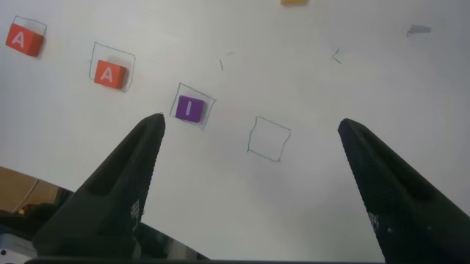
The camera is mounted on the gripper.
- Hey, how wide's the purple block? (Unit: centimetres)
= 3.3
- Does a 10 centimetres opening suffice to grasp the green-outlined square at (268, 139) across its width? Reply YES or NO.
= YES.
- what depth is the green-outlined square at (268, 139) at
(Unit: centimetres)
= 32.3
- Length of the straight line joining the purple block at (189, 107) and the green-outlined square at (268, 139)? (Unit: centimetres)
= 11.2
